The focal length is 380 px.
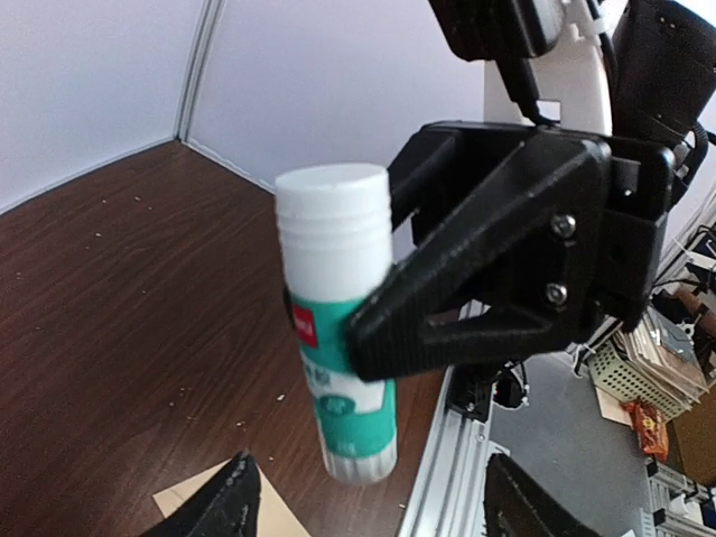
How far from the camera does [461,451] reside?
0.437 m

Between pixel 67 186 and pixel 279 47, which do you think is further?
pixel 279 47

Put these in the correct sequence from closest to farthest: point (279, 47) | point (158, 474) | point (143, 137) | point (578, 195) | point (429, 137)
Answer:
1. point (578, 195)
2. point (429, 137)
3. point (158, 474)
4. point (279, 47)
5. point (143, 137)

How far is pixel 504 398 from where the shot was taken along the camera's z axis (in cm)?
53.6

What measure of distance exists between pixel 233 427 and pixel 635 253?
38.2 cm

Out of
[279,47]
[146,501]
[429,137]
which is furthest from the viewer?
[279,47]

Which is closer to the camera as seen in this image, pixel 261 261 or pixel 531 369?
pixel 261 261

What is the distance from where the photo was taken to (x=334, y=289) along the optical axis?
81 millimetres

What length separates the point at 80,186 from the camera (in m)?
0.517

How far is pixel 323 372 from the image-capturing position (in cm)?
8.9

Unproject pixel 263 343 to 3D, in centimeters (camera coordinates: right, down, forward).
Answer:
(-11.8, 9.3, 45.6)

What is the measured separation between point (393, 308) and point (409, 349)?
1.2 centimetres

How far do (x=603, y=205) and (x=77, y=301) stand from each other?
20.07 inches

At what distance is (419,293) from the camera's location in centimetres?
8.3

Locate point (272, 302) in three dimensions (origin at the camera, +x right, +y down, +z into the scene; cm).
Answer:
(-11.8, 4.6, 51.5)

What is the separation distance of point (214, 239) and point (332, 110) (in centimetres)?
32.2

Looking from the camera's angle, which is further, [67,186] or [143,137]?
[143,137]

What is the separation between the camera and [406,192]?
110mm

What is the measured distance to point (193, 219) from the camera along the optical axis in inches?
22.65

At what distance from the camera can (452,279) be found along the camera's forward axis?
0.278ft

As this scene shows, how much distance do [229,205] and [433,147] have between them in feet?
1.913

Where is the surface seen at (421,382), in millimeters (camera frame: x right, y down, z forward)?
(89, 160, 507)

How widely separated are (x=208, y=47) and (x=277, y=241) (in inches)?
18.40
